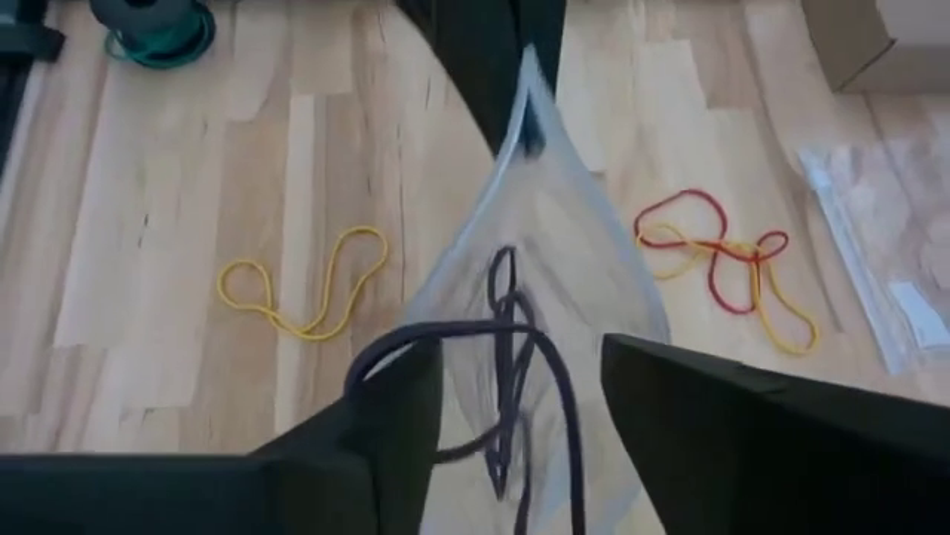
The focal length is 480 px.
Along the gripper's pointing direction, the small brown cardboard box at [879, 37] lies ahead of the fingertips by 276 mm.
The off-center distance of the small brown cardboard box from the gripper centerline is 272 mm to the right.
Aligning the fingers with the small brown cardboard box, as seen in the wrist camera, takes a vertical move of 91 mm up.
